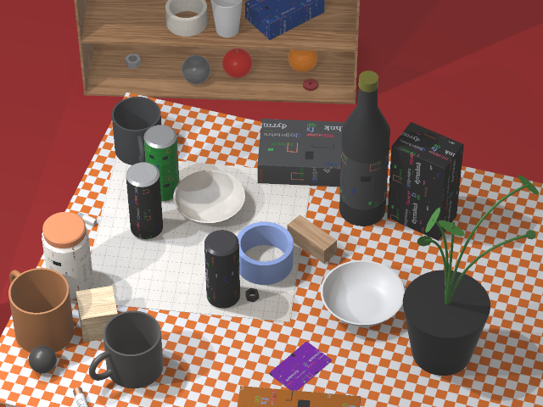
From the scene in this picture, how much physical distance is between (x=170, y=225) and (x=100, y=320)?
0.260 meters

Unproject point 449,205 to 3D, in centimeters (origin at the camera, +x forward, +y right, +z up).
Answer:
(308.2, 28.6, -0.3)

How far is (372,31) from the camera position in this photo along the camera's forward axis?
4.534m

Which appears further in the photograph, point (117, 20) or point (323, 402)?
point (117, 20)

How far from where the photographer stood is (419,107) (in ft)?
14.316

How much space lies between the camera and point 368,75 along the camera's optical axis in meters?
2.936

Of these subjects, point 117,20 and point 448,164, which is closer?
point 448,164

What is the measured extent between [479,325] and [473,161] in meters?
1.441

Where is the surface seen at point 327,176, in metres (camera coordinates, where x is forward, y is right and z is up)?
(3.171, 0.092, 0.044)

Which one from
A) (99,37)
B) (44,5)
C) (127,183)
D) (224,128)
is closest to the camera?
(127,183)

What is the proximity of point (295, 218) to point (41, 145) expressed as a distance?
131.9 cm

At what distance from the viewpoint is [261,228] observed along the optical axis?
10.079ft

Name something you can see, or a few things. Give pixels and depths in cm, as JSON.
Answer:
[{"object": "mug", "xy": [41, 309], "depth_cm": 301.1}, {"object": "card", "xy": [300, 366], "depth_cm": 293.7}]

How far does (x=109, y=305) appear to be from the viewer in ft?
9.667

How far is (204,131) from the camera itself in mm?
3276

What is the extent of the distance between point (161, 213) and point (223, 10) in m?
1.196

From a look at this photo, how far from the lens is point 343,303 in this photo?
3016 millimetres

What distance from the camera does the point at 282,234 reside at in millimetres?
3061
